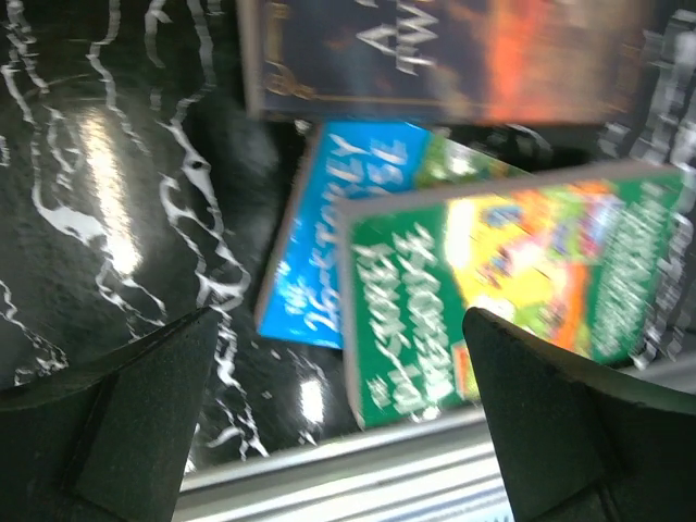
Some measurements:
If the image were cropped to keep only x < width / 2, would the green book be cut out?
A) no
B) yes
B
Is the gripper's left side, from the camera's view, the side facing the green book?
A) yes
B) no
B
